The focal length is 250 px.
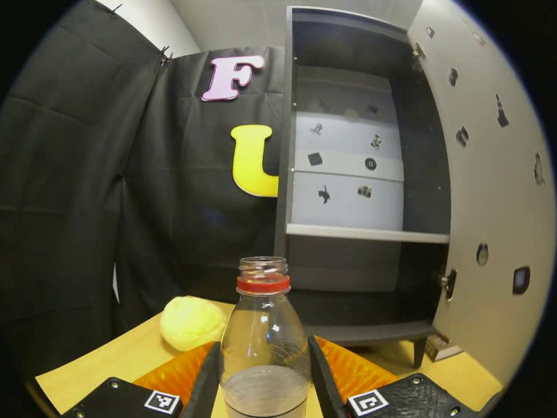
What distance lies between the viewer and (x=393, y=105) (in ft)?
2.312

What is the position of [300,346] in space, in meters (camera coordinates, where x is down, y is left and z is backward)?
(0.090, -0.014, -0.120)

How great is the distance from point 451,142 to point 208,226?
0.841m

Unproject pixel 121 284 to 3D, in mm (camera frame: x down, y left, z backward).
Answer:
(392, 732, -907)

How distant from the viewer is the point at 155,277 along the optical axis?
2.981ft

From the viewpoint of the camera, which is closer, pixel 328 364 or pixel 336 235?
pixel 328 364

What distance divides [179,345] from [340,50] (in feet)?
3.393

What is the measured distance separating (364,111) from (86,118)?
113.5cm

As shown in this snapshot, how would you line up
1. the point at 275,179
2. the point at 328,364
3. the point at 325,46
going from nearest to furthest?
1. the point at 328,364
2. the point at 325,46
3. the point at 275,179

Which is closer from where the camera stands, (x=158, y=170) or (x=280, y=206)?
(x=280, y=206)

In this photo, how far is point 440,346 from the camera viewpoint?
1.310 ft

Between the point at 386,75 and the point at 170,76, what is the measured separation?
1.162 meters

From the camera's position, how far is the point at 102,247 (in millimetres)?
836

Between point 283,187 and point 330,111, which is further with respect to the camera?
point 330,111

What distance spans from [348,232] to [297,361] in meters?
0.305

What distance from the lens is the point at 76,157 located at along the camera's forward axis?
73.3 centimetres

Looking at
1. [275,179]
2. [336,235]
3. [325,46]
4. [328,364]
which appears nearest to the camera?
[328,364]

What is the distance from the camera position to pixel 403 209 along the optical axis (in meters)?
0.703

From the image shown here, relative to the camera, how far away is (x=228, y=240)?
0.892 metres

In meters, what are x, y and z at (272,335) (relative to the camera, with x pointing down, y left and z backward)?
(0.078, 0.003, -0.117)

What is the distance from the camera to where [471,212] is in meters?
0.331

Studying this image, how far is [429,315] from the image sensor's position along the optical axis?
40.1cm

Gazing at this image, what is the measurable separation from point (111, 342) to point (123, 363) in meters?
0.106
